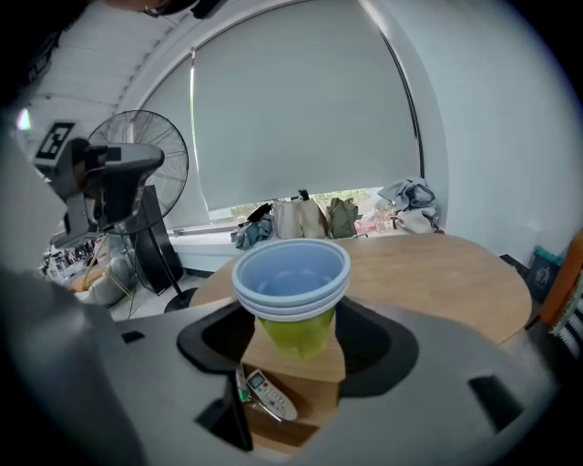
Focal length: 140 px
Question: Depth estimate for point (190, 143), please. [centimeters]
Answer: 97.8 centimetres

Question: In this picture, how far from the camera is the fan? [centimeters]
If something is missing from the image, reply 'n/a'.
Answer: 66.9 centimetres

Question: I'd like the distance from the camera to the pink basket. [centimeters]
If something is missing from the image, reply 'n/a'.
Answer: n/a

